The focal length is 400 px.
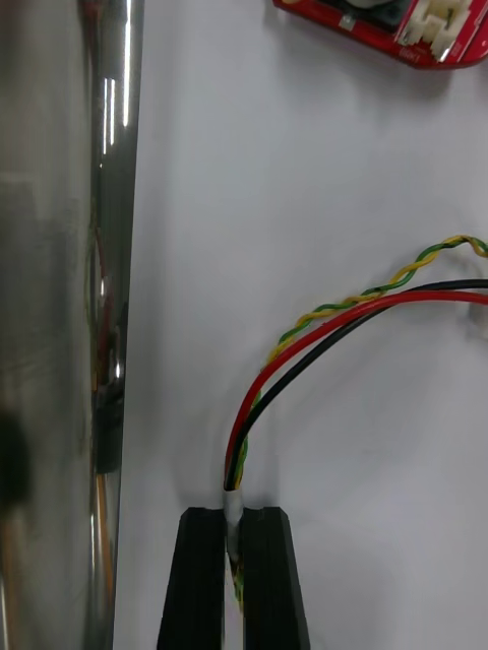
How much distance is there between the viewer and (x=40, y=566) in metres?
0.092

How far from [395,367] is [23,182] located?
8.7 centimetres

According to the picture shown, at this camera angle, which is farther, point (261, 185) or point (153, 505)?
point (153, 505)

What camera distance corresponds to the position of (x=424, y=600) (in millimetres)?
114

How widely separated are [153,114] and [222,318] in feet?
0.153

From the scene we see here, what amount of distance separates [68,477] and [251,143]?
0.086m

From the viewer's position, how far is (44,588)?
9.4 cm

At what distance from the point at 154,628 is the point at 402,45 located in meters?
0.162

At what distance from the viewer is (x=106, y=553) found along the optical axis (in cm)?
11.1

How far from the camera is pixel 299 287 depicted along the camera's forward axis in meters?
0.092

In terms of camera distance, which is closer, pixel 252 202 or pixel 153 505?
pixel 252 202

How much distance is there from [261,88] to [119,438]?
0.292 feet

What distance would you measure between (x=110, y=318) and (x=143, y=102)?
4.8 centimetres

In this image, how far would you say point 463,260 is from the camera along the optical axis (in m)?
0.088

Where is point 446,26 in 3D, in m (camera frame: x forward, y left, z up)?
(0.065, -0.035, 0.049)

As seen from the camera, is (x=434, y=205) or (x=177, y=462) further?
(x=177, y=462)

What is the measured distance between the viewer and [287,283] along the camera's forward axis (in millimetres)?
92

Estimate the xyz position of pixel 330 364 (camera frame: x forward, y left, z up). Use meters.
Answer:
(0.096, -0.023, -0.009)

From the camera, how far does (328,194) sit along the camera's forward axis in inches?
3.40

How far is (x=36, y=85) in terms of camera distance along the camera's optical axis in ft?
0.220

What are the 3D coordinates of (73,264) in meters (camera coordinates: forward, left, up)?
(0.082, 0.033, 0.012)
